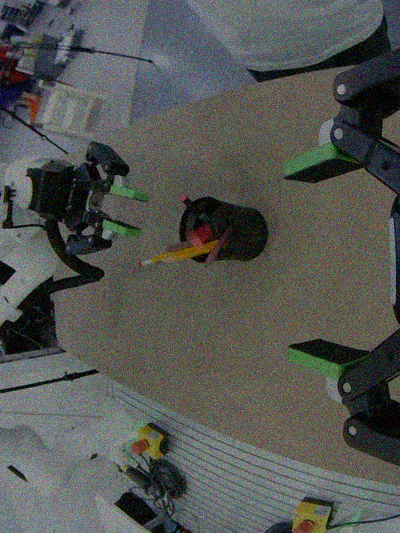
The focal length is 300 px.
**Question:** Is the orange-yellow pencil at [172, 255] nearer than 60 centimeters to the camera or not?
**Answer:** yes

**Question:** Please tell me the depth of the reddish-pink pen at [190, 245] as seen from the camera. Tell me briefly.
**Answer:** Somewhere near 37.5 centimeters.

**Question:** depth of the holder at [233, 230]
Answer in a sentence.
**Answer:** Its depth is about 35.8 centimeters.

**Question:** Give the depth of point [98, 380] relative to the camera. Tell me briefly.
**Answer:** Estimated at 188.7 centimeters.

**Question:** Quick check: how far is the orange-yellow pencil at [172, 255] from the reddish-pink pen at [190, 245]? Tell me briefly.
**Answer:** approx 2.7 centimeters

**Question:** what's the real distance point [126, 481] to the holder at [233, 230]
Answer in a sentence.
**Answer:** My estimate is 110.2 centimeters.

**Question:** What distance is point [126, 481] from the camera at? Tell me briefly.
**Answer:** Approximately 93.0 centimeters.

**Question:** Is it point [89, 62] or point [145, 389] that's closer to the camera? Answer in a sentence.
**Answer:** Point [145, 389] is in front.

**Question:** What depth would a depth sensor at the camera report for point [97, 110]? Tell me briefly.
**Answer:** 247.8 centimeters, roughly.

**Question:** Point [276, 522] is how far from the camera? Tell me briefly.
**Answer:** Close to 55.8 centimeters.

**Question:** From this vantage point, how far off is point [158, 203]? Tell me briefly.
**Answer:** About 56.9 centimeters.

